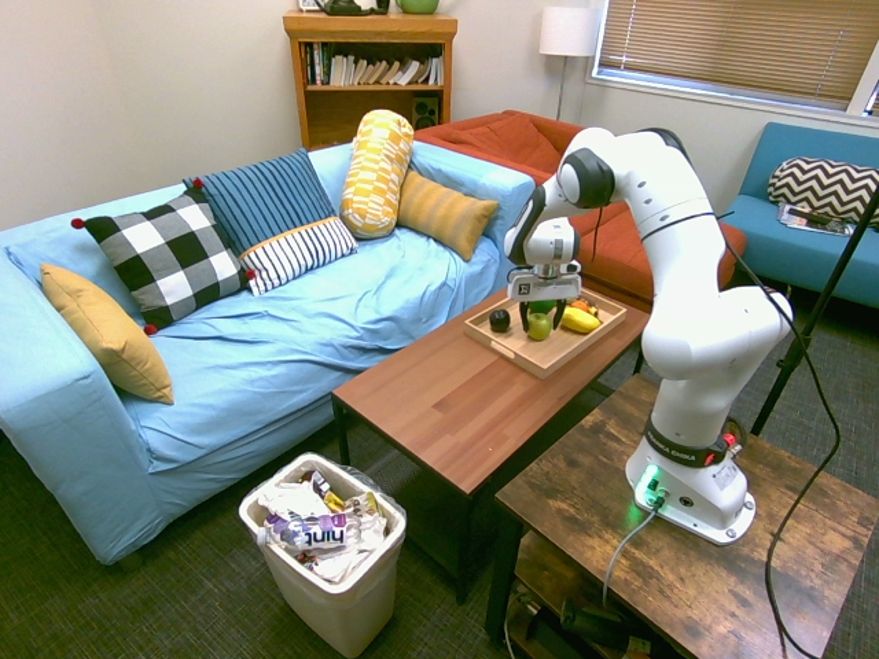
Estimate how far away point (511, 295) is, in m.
1.45
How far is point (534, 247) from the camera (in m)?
1.28
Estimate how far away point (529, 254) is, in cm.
128.6
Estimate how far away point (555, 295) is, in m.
1.47
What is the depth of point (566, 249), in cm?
129.0
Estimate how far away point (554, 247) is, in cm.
128.6
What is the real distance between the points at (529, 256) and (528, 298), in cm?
19.4
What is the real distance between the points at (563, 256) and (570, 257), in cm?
1.9
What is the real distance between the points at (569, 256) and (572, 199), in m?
0.22
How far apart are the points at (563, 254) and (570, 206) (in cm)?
19.5
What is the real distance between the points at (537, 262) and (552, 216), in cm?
17.3
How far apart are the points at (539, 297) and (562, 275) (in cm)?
8.4
